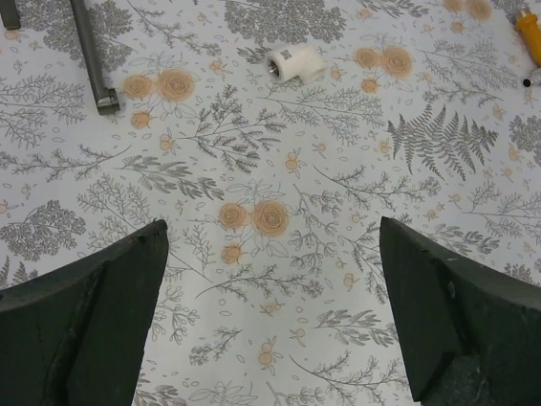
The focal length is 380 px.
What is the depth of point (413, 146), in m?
0.457
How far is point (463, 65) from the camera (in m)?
0.502
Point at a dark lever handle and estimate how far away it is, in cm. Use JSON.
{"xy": [83, 33], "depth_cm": 38.8}
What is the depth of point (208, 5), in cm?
44.9
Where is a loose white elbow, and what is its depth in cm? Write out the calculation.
Position in the image: (293, 63)
Edges: (269, 72), (320, 55)
Size in pixels = sqrt((320 - 269)**2 + (72 - 55)**2) = 54 px
Real size ~ 6.2 cm
Depth = focal length * real size / size in pixels = 380 * 6.2 / 54 = 43.6 cm
